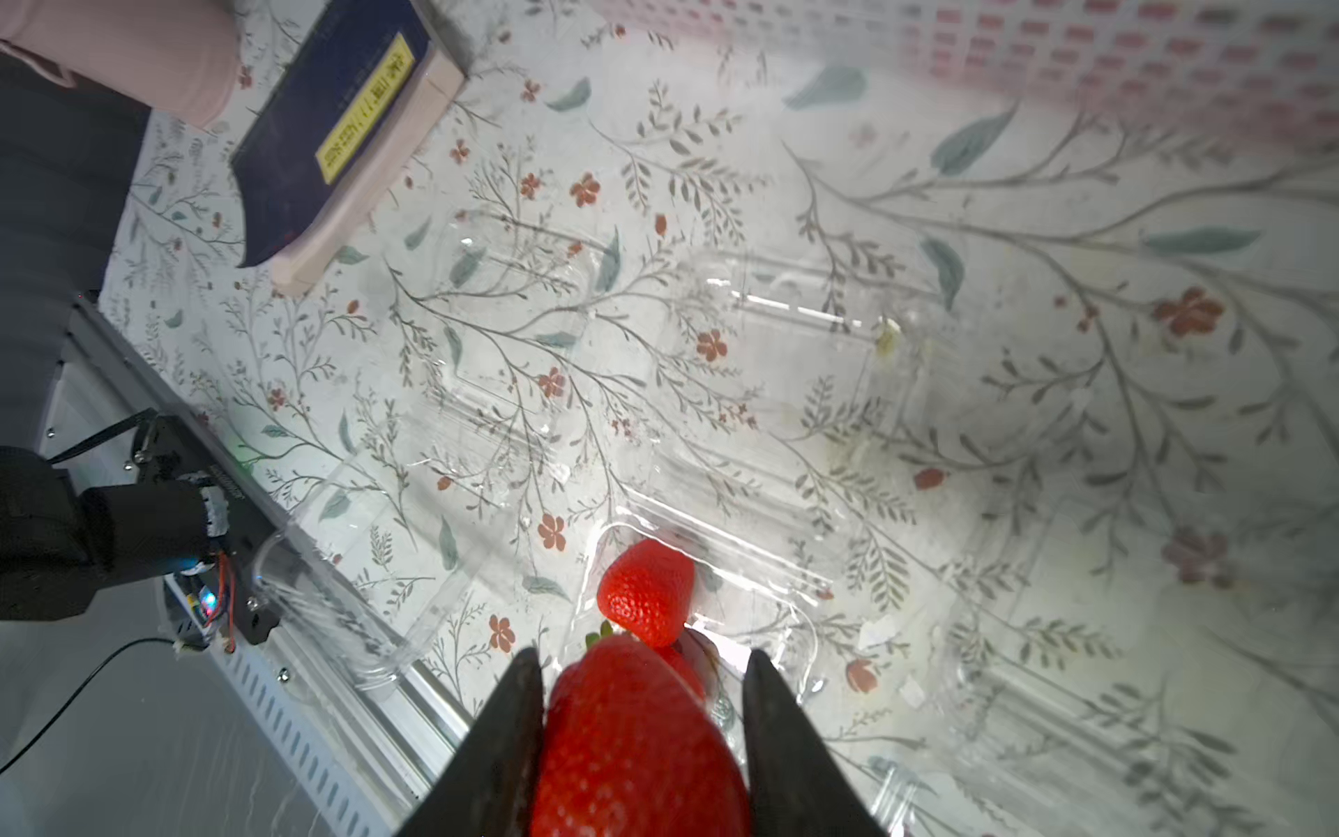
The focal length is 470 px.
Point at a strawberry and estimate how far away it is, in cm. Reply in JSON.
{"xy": [639, 771], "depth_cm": 6.6}
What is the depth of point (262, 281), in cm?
34.9
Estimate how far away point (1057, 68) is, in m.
0.172
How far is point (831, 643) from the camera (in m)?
0.196
